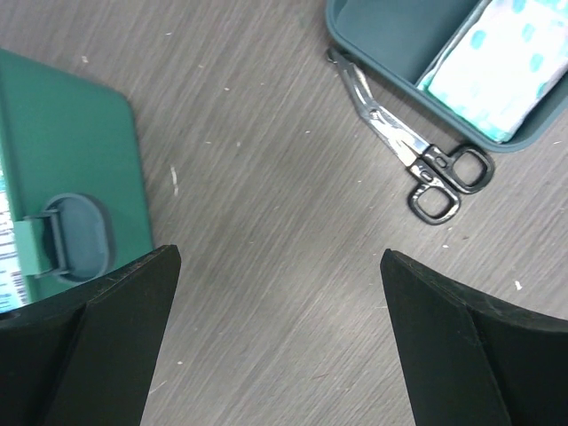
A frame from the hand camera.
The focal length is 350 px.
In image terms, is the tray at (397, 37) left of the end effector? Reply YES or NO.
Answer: NO
